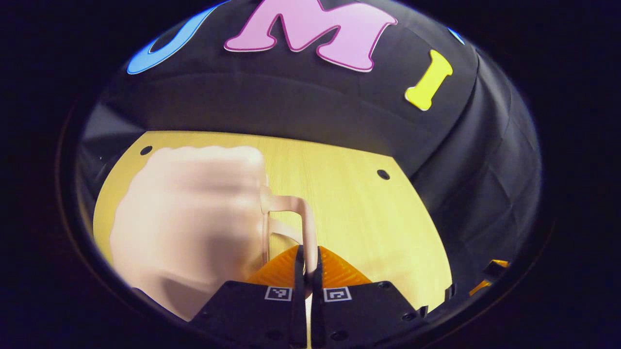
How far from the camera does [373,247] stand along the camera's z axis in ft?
1.121

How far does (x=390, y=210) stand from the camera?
1.471 ft

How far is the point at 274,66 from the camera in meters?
0.278

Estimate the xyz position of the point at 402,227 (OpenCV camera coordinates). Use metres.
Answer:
(0.297, 0.182, 0.409)

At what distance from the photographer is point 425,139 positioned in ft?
1.780

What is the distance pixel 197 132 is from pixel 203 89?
7.66 inches

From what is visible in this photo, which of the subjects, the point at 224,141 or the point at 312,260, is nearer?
the point at 312,260

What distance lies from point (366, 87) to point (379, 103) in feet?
0.259

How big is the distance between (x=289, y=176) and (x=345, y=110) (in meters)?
0.286

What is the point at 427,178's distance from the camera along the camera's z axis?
690 mm

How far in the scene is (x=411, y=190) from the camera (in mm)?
558

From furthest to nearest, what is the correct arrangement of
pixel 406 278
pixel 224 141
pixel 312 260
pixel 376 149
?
pixel 376 149, pixel 224 141, pixel 406 278, pixel 312 260

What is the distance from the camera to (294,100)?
0.383 metres

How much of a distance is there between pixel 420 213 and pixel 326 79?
60.6 centimetres

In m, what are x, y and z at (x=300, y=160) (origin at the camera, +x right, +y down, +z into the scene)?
(-0.032, -0.060, 0.496)

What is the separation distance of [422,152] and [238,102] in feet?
2.648

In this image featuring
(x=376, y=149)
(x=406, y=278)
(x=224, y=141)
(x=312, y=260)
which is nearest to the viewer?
(x=312, y=260)

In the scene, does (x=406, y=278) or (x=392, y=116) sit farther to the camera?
(x=392, y=116)

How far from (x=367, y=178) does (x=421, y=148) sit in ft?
1.213

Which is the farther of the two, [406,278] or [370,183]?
[370,183]

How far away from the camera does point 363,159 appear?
0.601 m

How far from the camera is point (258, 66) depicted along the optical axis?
27.1cm

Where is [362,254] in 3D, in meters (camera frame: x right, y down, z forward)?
(0.128, 0.215, 0.322)
